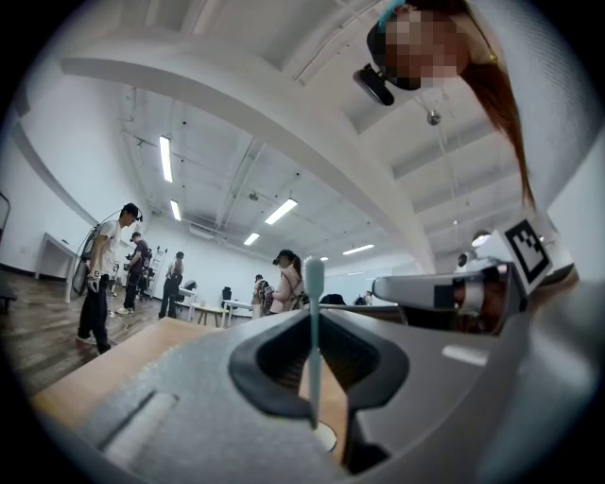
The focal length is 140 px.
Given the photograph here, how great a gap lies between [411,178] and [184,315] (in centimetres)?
606.8

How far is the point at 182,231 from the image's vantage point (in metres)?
3.73

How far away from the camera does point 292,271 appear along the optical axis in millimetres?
1324

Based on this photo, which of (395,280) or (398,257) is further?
(398,257)

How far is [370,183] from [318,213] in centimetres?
240.6

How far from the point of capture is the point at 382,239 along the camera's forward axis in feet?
16.08

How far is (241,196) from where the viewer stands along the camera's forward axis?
11.272 feet

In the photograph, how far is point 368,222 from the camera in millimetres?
4072

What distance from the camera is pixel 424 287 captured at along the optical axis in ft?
0.31

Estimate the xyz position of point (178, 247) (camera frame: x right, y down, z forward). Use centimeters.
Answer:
(-390.7, 18.4, 353.9)

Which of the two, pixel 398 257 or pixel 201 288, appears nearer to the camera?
pixel 201 288

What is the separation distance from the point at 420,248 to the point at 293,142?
11.422 feet

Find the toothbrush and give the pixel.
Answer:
(313, 311)

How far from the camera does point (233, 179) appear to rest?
107.15 inches

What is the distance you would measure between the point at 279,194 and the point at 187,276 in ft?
12.02

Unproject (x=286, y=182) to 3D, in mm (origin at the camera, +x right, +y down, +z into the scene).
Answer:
(-398, -1285, 2986)

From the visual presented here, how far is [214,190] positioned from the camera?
3130 mm

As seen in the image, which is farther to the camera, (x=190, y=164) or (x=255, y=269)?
(x=255, y=269)
